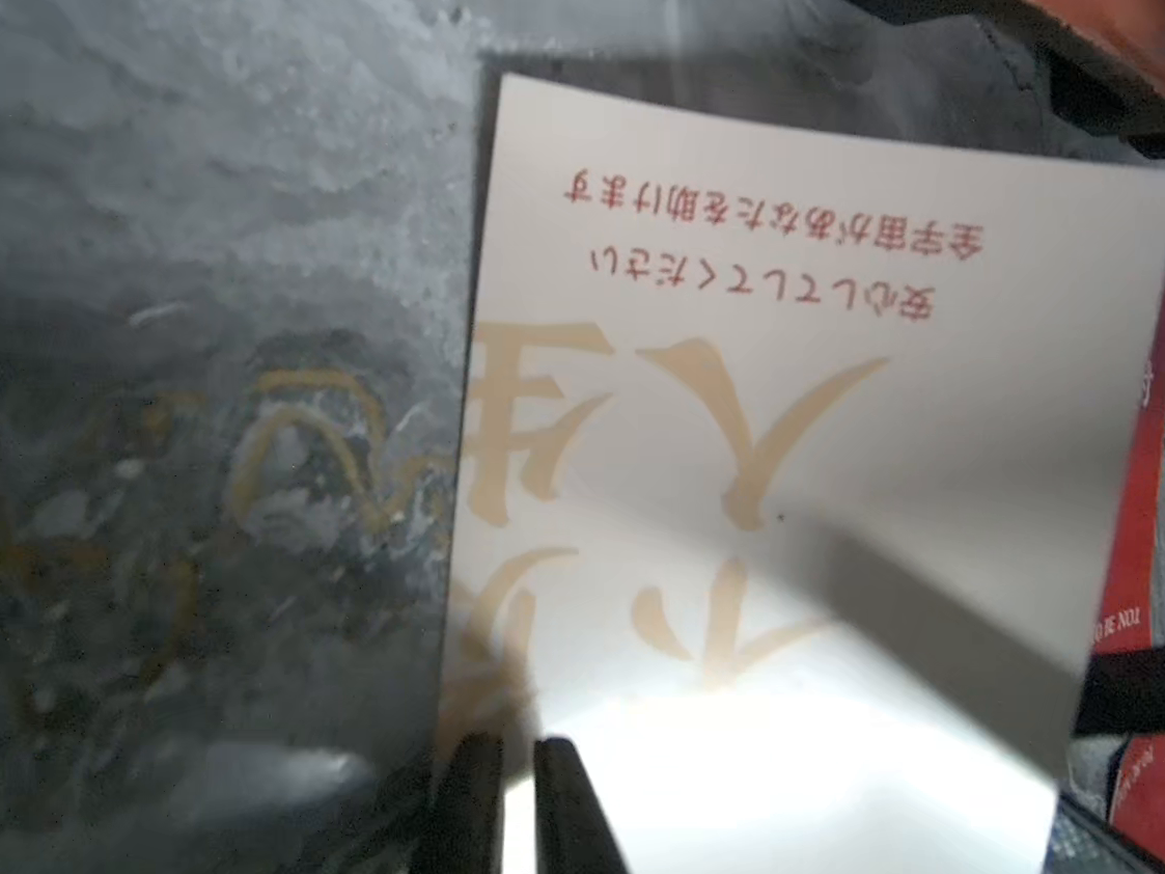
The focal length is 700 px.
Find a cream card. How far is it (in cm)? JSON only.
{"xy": [803, 336], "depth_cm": 9.6}
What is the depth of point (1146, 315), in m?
0.094
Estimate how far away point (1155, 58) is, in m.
0.148
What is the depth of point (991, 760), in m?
0.099
